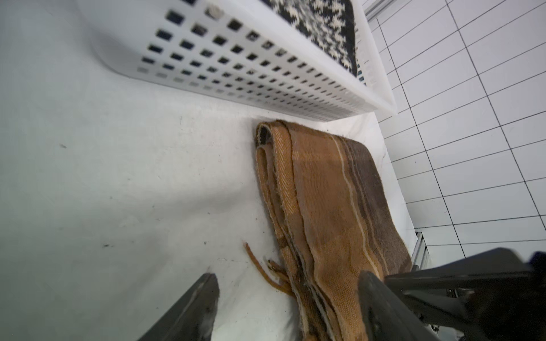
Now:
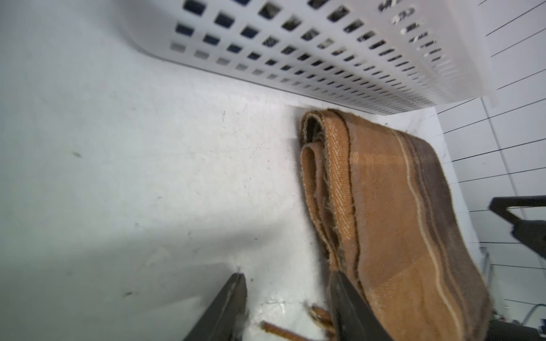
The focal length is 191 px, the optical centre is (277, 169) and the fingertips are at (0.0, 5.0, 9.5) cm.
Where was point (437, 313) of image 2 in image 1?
[361, 266]
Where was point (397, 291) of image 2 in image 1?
[330, 250]
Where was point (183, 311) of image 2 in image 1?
[150, 259]
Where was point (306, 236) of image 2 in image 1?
[252, 213]
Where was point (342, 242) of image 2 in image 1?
[287, 215]
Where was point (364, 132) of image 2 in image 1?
[304, 137]
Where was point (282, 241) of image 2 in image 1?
[231, 216]
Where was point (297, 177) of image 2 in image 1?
[252, 169]
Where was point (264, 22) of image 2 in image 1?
[205, 60]
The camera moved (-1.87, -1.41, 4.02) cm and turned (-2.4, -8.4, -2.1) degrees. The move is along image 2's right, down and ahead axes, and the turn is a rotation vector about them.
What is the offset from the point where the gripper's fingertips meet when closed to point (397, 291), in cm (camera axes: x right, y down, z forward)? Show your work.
Same point in image 1: (330, 250)
Lens distortion: small
With the camera's turn undone = (330, 250) rotated by (2.4, 8.4, 2.1) degrees = (357, 247)
Parallax in y = 247 − 291 = -44 px
Pixels from centre = 247 − 169 = 78 px
Depth = (focal length × move down − pixels from centre × move ahead) / parallax = (191 × (-1.41) − 78 × 4.02) / (-44) = (-269.31 − 313.56) / (-44) = -582.87 / (-44) = 13.2 cm
Right of the camera ≈ 8.2 cm
Down from the camera ≈ 7.9 cm
From the fingertips = (right, down, depth) − fingertips = (8.2, 7.9, 13.2) − (0.0, 5.0, 9.5) = (8.2, 2.9, 3.7) cm
Between the fingers? no
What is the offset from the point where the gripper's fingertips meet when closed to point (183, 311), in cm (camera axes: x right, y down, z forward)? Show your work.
Same point in image 1: (150, 259)
Lens distortion: small
With the camera's turn undone = (150, 259) rotated by (2.4, 8.4, 2.1) degrees = (186, 239)
Parallax in y = 239 − 311 = -72 px
Pixels from centre = 239 − 169 = 70 px
Depth = (focal length × move down − pixels from centre × move ahead) / parallax = (191 × (-1.41) − 70 × 4.02) / (-72) = (-269.31 − 281.4) / (-72) = -550.71 / (-72) = 7.6 cm
Right of the camera ≈ -3.8 cm
Down from the camera ≈ 5.3 cm
From the fingertips = (right, down, depth) − fingertips = (-3.8, 5.3, 7.6) − (0.0, 5.0, 9.5) = (-3.8, 0.3, -1.9) cm
Between the fingers? maybe
